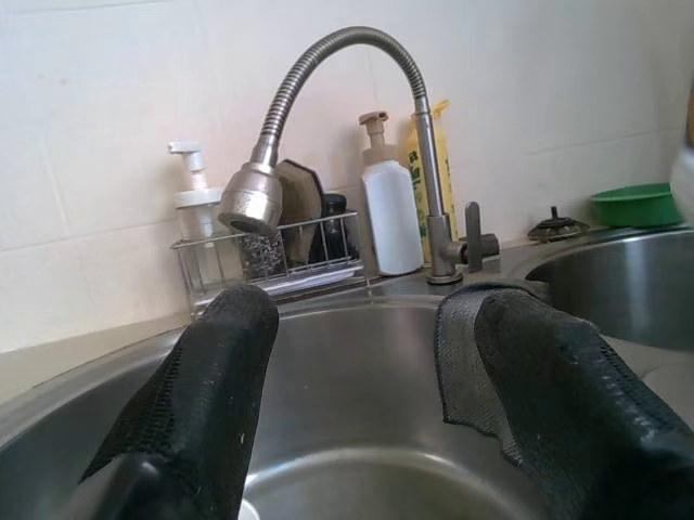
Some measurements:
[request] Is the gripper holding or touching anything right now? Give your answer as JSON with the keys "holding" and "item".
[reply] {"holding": true, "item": "a piece of dark grey mesh-like material against the right finger"}
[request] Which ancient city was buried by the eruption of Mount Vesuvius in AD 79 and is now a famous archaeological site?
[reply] Pompeii was buried by the eruption of Mount Vesuvius in AD 79.
[request] For this image, is the faucet near (286, 95) less than 0.8 m away from the camera? (Y/N)
[reply] Y.
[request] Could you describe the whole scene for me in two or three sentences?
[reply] This is a washing-up area with round stainless steel basins set against a white tiled wall. A flexible metal tap arches over the nearer basin, with pump bottles, a yellow container and a wire rack of items behind it. A green bowl sits further back on the right, and two dark gripper fingers reach in from the bottom.
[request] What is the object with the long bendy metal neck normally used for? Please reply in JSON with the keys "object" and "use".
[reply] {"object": "faucet", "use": "running water into a sink for washing and rinsing"}
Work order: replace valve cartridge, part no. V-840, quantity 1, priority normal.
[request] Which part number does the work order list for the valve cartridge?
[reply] The work order lists part number V-840.
